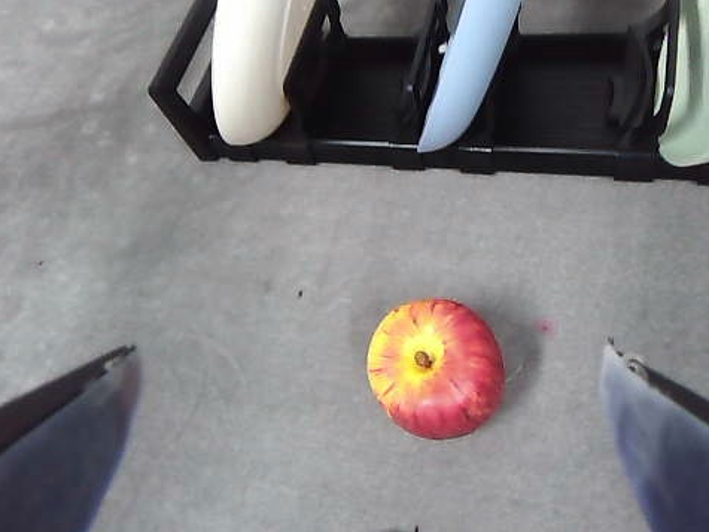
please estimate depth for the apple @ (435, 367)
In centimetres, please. Around 33.8 centimetres
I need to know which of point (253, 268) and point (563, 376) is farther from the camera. Point (253, 268)
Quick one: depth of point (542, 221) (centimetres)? Around 42.6 centimetres
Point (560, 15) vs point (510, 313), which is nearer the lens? Point (510, 313)
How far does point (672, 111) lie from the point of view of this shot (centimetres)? Around 41.0 centimetres
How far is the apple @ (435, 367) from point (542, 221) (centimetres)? Around 14.4 centimetres
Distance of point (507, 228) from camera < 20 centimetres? No
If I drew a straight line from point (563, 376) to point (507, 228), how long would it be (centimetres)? Around 10.3 centimetres
